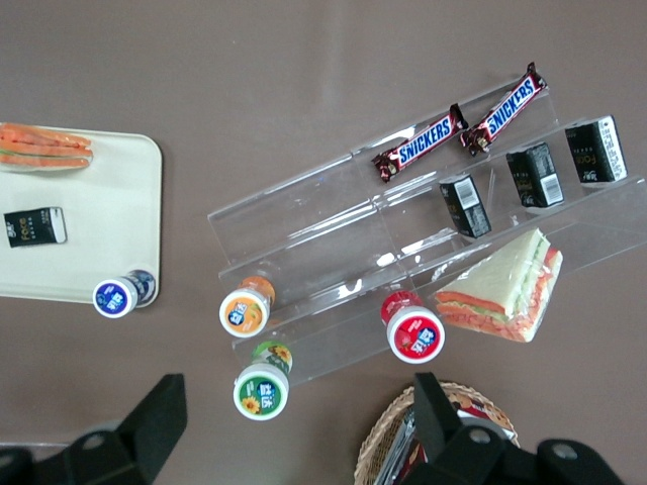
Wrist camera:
What side-to-side motion aligns the claw with the green gum seen at <261, 388>? A rough figure will do. Answer: 6 centimetres left
What's the along-axis gap between the gripper tips and the green gum seen at <261, 388>? A rough figure will do. Answer: ~23 centimetres
How far vertically does the green gum seen at <261, 388> sit from the gripper's forward line, in the gripper's own frame? A rough figure will do. Answer: 13 centimetres down
